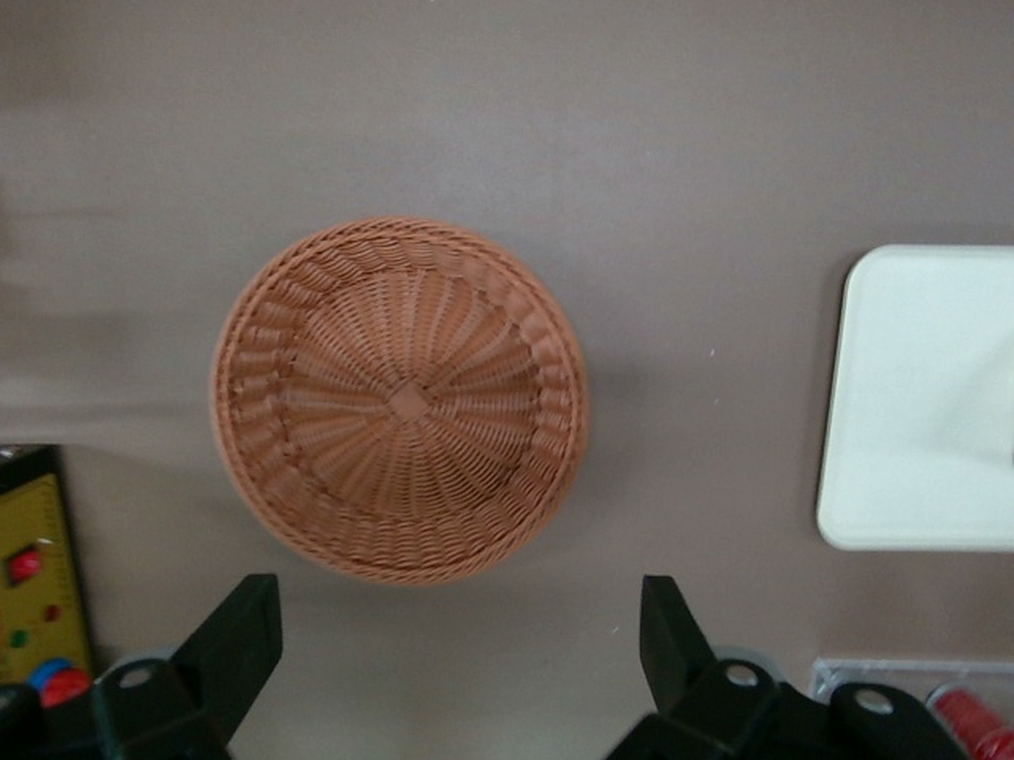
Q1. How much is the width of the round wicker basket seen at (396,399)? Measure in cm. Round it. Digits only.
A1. 29

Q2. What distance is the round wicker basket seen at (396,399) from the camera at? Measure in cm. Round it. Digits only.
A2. 52

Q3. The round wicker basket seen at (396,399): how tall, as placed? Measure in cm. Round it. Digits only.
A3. 6

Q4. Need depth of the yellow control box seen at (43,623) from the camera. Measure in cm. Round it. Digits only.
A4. 51

